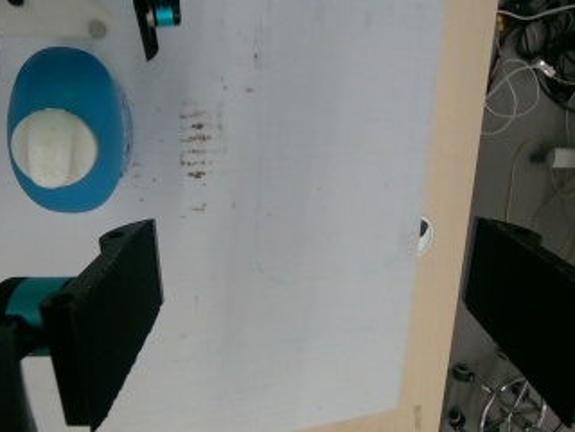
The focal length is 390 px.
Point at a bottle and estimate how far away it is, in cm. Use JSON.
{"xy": [70, 143], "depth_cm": 16.5}
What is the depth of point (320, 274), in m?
0.442
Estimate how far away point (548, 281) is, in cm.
7.7
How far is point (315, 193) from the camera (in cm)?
41.9
